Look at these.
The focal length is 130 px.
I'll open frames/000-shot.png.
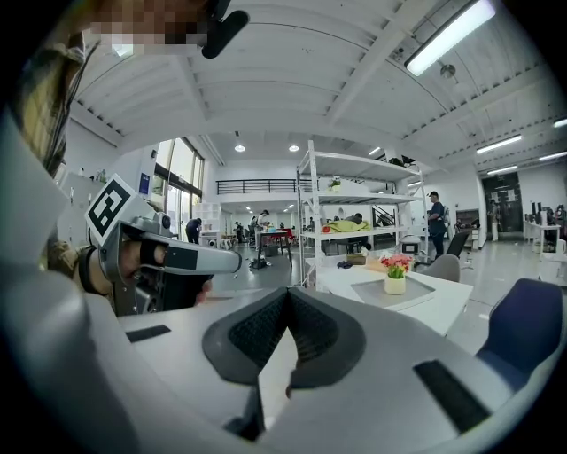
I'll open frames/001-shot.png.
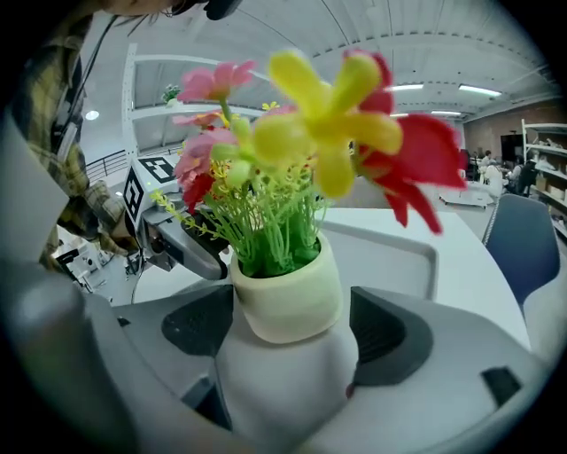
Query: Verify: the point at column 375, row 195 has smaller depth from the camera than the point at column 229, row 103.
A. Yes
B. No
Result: A
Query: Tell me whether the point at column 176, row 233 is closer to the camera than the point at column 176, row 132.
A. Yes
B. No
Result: A
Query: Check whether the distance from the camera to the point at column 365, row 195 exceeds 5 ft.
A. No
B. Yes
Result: A
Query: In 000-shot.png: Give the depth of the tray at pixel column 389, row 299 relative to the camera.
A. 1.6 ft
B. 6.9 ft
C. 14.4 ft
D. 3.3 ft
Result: A
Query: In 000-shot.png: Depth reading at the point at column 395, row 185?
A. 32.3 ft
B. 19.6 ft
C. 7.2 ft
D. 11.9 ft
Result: C
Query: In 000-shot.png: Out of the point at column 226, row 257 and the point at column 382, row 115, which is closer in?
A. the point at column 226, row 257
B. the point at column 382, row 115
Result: A
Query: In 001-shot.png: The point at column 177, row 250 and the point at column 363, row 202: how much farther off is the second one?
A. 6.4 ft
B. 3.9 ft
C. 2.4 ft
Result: C
